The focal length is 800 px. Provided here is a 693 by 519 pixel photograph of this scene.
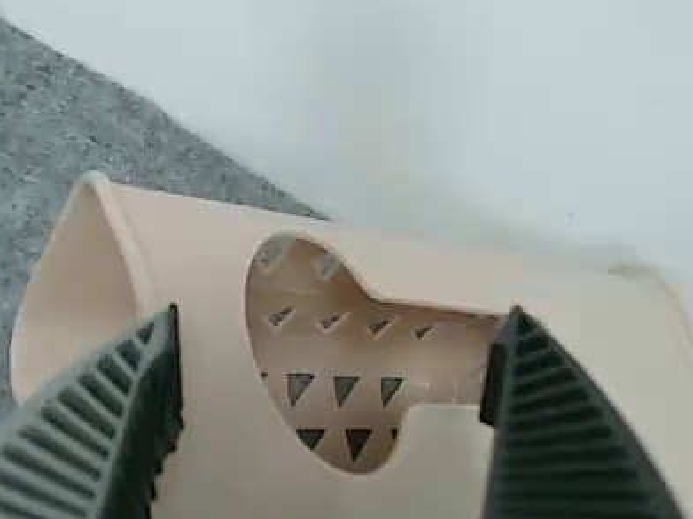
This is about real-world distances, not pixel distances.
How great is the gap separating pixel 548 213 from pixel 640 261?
0.108 ft

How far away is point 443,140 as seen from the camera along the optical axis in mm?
252

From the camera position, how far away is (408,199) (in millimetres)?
261

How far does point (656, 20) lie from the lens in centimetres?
21.1

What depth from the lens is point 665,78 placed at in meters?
0.223

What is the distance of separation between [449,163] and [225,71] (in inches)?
3.00

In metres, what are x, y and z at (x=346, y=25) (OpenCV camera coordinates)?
(0.000, -0.068, 0.231)

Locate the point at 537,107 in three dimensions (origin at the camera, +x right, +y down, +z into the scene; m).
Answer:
(0.055, -0.044, 0.238)

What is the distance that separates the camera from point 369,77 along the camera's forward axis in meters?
0.240

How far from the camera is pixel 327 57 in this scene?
0.238 metres

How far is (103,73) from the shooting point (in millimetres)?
213

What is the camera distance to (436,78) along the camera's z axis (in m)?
0.238

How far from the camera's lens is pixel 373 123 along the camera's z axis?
250 millimetres

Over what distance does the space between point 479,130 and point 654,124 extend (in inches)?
1.88

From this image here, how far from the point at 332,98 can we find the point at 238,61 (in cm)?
3.1

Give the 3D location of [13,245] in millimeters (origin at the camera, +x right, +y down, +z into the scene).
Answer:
(-76, -3, 176)
